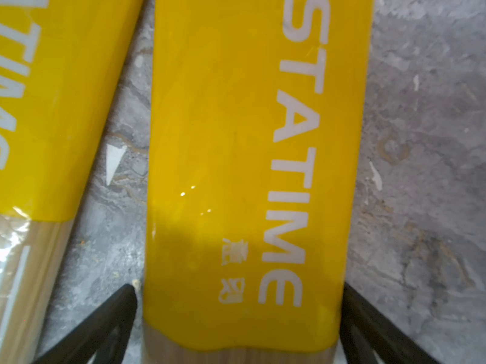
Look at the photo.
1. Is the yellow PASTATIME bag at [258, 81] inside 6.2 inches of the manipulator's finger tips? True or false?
true
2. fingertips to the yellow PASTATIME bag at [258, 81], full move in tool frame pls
0.4 inches to the right, then 3.3 inches up, then 0.5 inches forward
